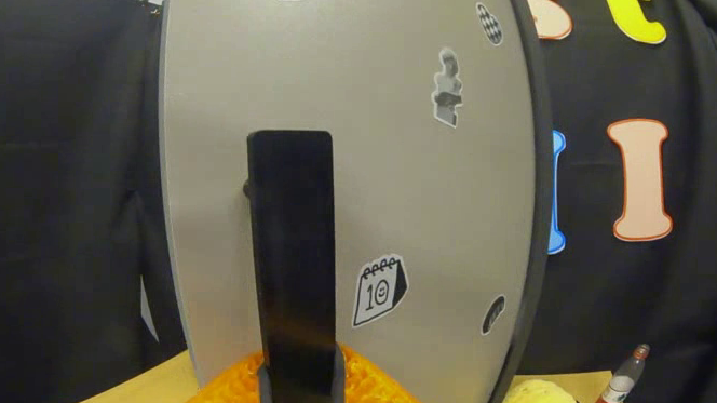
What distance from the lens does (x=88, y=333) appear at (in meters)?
0.798

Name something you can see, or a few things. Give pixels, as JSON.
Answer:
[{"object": "red label", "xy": [618, 386]}, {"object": "long black vertical handle", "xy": [292, 239]}]

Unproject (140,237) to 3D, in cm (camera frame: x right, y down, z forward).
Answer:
(-70.8, 13.2, 99.8)

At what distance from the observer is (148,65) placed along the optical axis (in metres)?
1.068

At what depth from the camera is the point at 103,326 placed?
842 mm

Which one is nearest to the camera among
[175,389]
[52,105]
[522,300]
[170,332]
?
[522,300]

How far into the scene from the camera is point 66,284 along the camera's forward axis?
0.772 meters

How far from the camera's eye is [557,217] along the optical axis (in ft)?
2.378

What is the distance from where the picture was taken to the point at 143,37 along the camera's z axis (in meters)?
1.057

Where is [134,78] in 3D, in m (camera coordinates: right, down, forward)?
(-0.791, -0.526, 1.022)

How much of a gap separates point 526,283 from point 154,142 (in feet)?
3.696

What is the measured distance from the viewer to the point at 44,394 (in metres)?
0.621

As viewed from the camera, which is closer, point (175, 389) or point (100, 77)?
point (175, 389)

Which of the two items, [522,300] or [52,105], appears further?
[52,105]

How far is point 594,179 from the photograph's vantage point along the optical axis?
0.679 metres

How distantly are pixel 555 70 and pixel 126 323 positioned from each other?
147.3 centimetres

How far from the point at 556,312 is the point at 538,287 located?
0.509 meters

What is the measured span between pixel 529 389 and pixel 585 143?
611 millimetres
